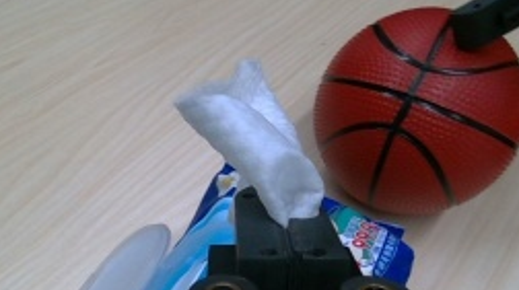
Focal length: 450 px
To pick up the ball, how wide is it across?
I'd estimate 11.4 cm.
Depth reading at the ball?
23.5 cm, roughly.
